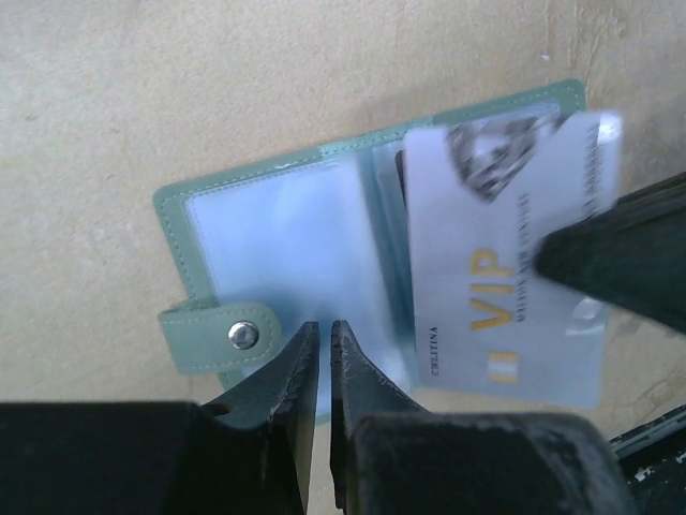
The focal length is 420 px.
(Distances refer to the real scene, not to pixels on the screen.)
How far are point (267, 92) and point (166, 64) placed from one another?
3.3cm

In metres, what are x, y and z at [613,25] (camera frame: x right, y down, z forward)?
(0.100, -0.089, 0.156)

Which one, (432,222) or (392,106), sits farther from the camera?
(392,106)

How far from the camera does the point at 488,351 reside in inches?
5.28

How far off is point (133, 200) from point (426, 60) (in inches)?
4.44

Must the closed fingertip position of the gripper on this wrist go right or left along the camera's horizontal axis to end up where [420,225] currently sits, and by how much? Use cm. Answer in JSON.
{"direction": "right", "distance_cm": 3.0}

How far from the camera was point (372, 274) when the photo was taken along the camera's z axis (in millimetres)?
155

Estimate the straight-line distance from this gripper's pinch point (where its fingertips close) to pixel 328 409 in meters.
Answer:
0.041

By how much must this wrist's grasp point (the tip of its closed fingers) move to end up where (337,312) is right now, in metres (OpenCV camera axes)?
(0.004, -0.005, 0.009)

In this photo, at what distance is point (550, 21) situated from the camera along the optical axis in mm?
151

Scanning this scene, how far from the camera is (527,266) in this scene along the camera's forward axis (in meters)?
0.118

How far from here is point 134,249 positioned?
144mm

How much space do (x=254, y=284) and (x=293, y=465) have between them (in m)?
0.084

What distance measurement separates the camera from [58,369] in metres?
0.149

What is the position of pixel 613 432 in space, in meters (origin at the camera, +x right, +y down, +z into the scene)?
(0.129, 0.083, 0.200)

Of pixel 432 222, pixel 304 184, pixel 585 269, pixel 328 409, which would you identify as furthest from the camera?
pixel 328 409

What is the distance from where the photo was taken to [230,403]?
0.250 feet

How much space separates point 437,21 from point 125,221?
0.128 m

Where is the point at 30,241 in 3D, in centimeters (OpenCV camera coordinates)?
(-10.6, -0.6, 13.8)

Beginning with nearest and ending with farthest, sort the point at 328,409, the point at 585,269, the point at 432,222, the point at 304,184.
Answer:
the point at 585,269 < the point at 432,222 < the point at 304,184 < the point at 328,409

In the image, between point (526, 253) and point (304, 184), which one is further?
point (304, 184)

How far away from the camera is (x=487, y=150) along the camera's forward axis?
11.1 centimetres

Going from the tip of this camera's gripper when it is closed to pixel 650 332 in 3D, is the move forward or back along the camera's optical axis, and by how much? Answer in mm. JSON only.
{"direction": "forward", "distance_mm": 42}

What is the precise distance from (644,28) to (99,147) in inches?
8.00

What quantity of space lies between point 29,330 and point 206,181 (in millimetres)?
81

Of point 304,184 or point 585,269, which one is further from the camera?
point 304,184

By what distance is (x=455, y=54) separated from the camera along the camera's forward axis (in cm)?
14.8
